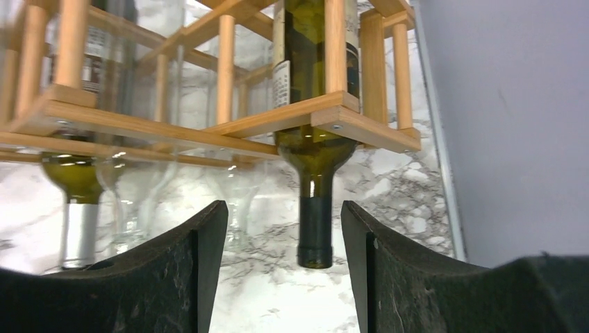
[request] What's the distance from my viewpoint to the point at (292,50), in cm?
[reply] 23.5 centimetres
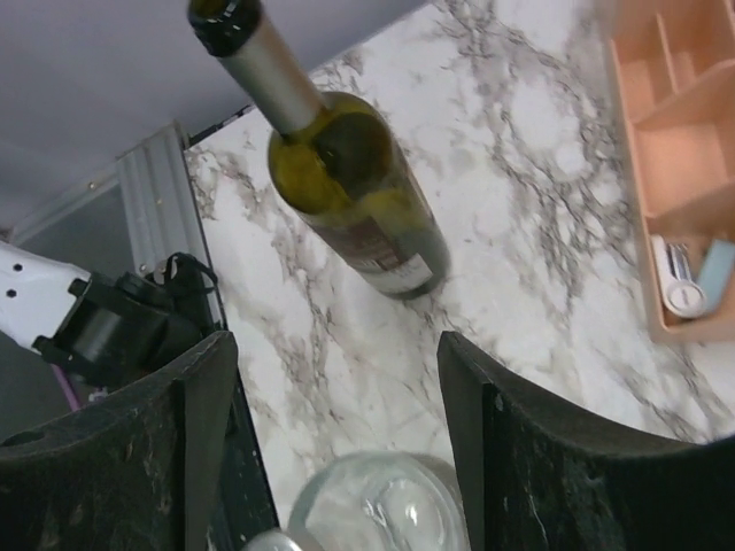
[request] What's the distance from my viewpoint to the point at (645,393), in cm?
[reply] 35.2 centimetres
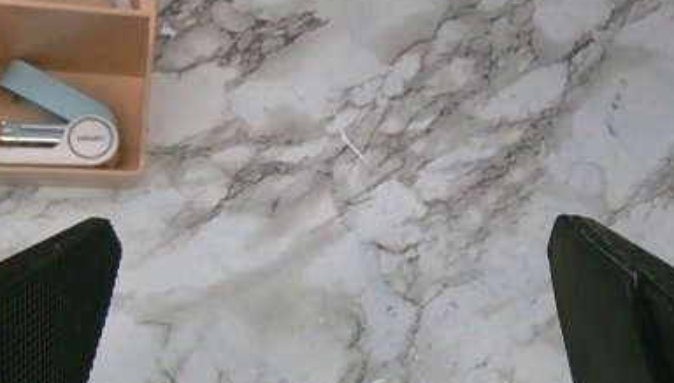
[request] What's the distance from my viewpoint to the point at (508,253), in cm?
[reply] 45.6 centimetres
